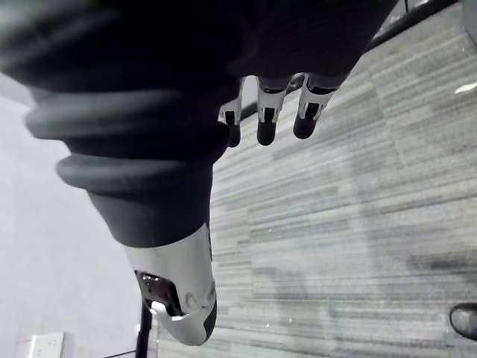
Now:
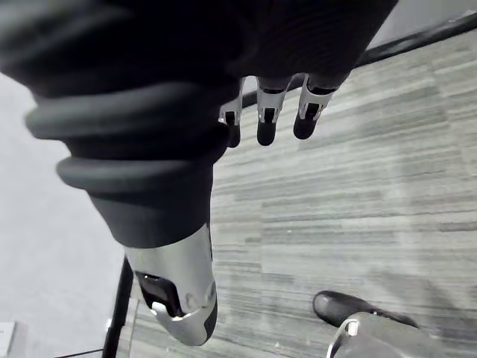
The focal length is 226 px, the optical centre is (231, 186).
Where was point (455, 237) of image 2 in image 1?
[396, 217]
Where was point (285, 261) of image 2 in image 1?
[269, 256]
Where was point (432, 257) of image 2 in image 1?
[380, 237]
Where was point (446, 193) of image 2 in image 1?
[386, 181]
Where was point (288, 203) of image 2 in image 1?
[267, 206]
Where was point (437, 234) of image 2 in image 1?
[382, 217]
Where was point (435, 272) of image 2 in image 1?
[383, 249]
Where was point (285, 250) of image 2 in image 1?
[269, 247]
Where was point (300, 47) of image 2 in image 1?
on the gripper
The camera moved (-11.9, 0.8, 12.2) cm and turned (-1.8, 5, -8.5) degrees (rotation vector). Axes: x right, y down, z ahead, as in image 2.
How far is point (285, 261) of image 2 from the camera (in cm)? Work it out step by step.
In image 1: (269, 256)
Lens distortion: small
Without the rotation = (269, 256) rotated by (1.8, -5, 8.5) degrees = (239, 251)
Parallax in x = 239 - 285 = -46 px
Pixels from centre = 239 - 231 = 8 px
Depth = (focal length * move right - pixels from centre * move ahead) / parallax = (226 * (-11.9) - 8 * 12.2) / (-46) = (-2689.4 - 97.6) / (-46) = -2787 / (-46) = 60.6 cm
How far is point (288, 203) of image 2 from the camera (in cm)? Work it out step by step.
In image 1: (267, 206)
Lens distortion: small
Without the rotation = (267, 206) rotated by (1.8, -5, 8.5) degrees = (244, 202)
Parallax in x = 244 - 288 = -44 px
Pixels from centre = 244 - 231 = 13 px
Depth = (focal length * move right - pixels from centre * move ahead) / parallax = (226 * (-11.9) - 13 * 12.2) / (-44) = (-2689.4 - 158.6) / (-44) = -2848 / (-44) = 64.7 cm
